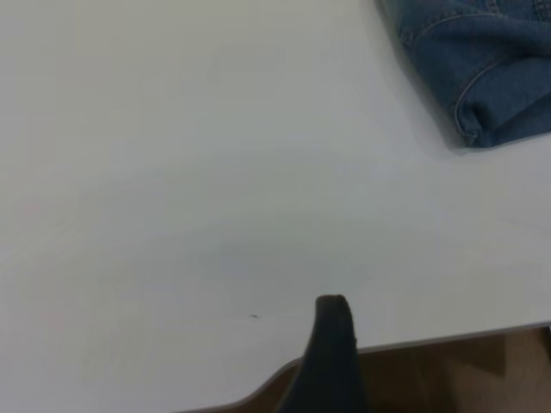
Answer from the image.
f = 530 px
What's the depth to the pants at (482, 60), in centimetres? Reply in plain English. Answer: Close to 47.9 centimetres.
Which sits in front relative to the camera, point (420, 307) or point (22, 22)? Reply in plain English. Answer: It looks like point (420, 307) is nearer.
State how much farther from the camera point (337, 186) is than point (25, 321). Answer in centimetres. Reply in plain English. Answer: Something like 6.9 centimetres.
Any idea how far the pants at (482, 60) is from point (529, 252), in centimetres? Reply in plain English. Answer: Just about 17.6 centimetres.
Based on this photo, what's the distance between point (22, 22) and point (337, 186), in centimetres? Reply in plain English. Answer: Roughly 38.8 centimetres.
